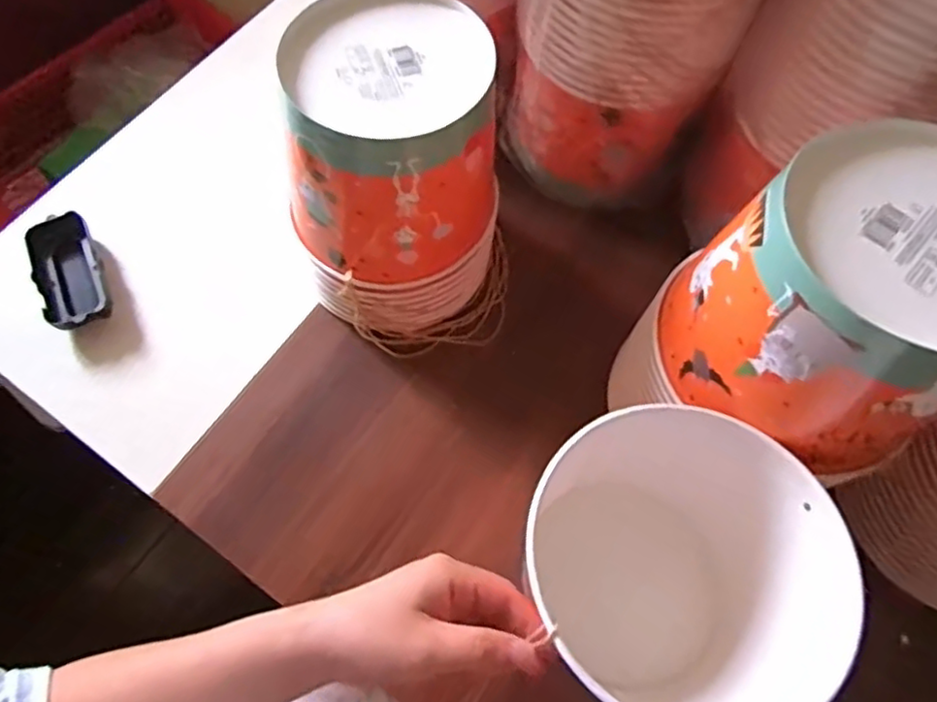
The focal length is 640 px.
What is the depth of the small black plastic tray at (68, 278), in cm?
53.5
